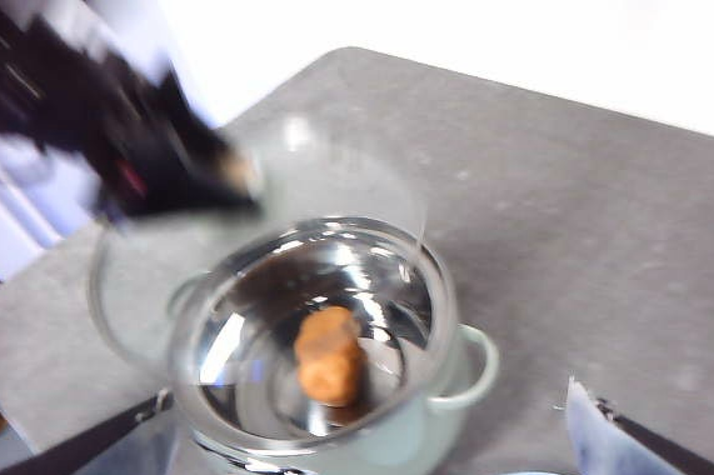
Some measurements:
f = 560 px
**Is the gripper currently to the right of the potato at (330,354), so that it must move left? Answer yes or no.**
yes

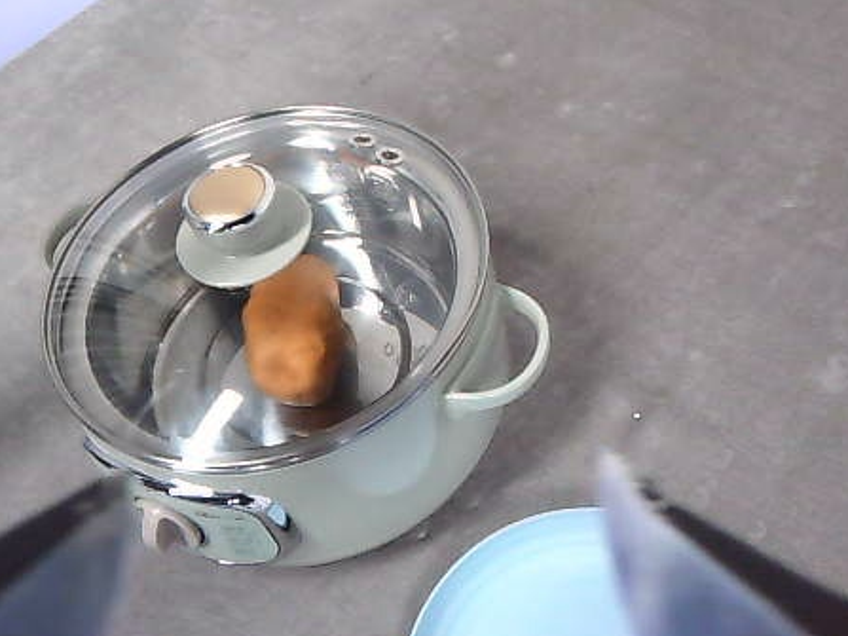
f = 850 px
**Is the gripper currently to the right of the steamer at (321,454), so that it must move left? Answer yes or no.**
yes

